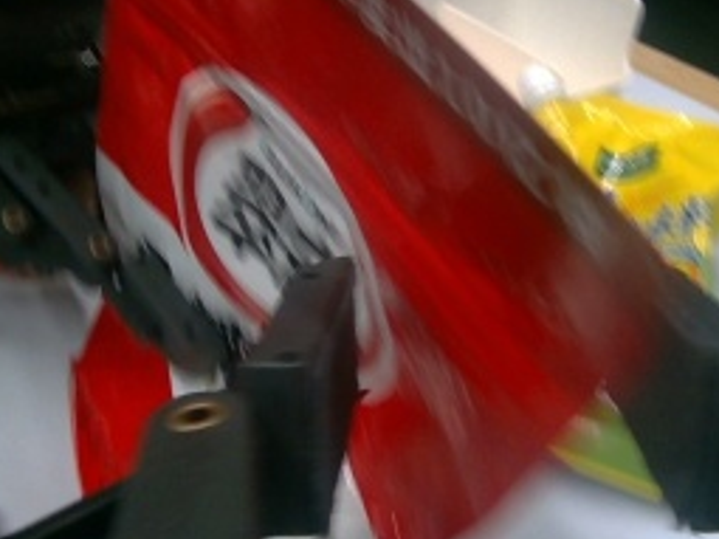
The camera's distance to the spot at (469, 472) comes out to 11.2 centimeters.
The camera is separated from the spot at (545, 46) by 41.7 centimeters.
The z-distance from the camera to the spot at (29, 176) is 20.2 centimeters.
